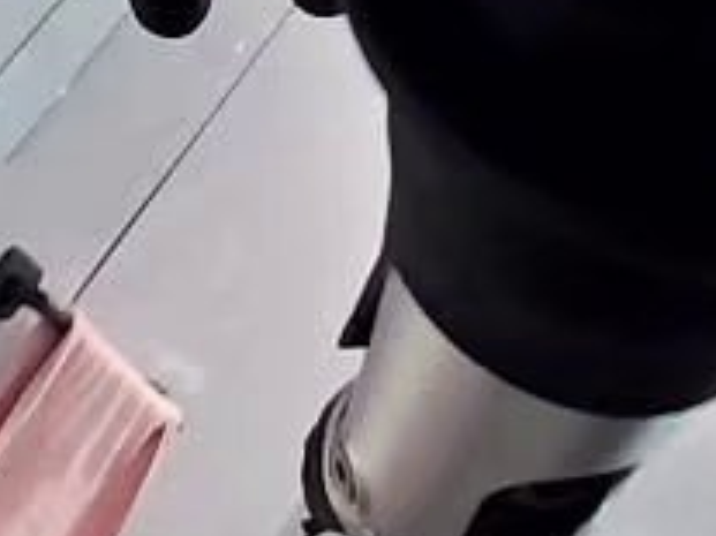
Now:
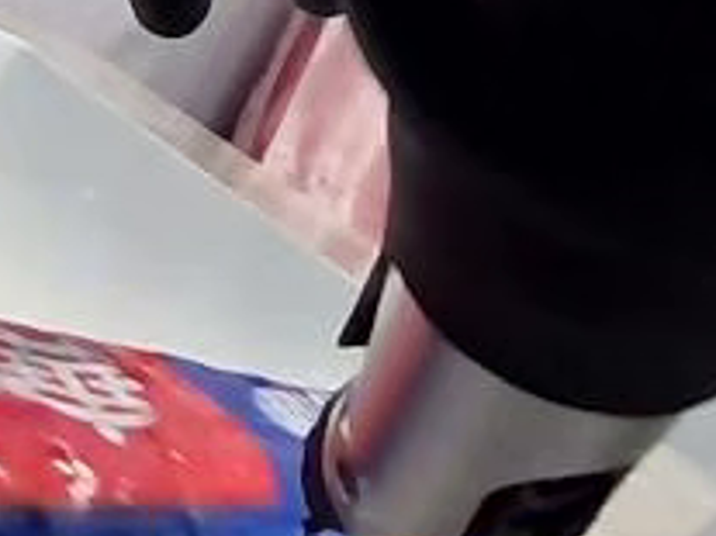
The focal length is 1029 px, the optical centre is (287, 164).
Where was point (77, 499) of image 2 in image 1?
out of view
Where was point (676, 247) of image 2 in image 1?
on the gripper
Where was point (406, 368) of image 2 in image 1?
on the gripper
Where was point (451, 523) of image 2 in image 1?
on the gripper
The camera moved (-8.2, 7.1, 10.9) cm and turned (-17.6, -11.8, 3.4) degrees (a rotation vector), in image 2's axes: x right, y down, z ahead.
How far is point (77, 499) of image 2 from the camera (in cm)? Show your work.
In image 1: out of view, so can't triangulate
Depth by eye ≈ 10.8 cm
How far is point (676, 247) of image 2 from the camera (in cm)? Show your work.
In image 1: it moves with the camera, so can't triangulate
Depth by eye ≈ 6.6 cm
